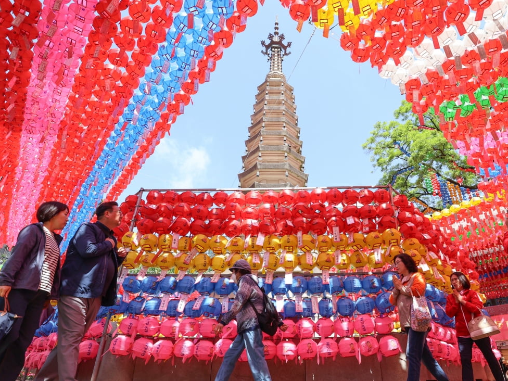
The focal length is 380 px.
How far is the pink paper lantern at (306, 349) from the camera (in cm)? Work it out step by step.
Endpoints: (306, 338), (306, 359)
Physical size ~ 26.1 cm
Size in the image = 359 - 338 = 21 px
Distance from the camera = focal length * physical size / size in the image = 380 * 26.1 / 21 = 472.3 cm
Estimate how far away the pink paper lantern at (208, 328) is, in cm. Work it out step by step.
Endpoints: (207, 318), (207, 338)
Physical size ~ 26.0 cm
Size in the image = 338 - 318 = 20 px
Distance from the camera = focal length * physical size / size in the image = 380 * 26.0 / 20 = 494.0 cm
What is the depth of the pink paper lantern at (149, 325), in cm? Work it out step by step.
Endpoints: (137, 326), (159, 326)
Physical size ~ 29.1 cm
Size in the image = 159 - 137 = 22 px
Distance from the camera = focal length * physical size / size in the image = 380 * 29.1 / 22 = 502.6 cm
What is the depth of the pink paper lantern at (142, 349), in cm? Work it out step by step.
Endpoints: (146, 337), (139, 358)
Physical size ~ 27.0 cm
Size in the image = sqrt((146 - 139)**2 + (358 - 337)**2) = 22 px
Distance from the camera = focal length * physical size / size in the image = 380 * 27.0 / 22 = 466.4 cm
